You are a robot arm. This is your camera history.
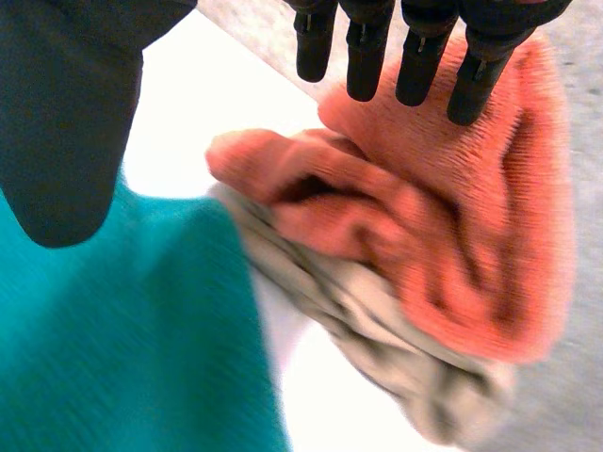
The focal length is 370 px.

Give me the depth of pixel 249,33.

570mm

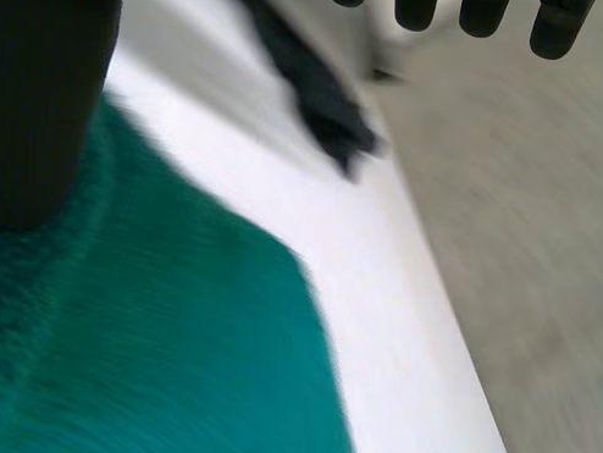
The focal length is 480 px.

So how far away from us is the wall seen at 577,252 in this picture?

627mm

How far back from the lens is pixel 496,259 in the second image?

689mm

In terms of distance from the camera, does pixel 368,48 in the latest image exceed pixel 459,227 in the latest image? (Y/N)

N

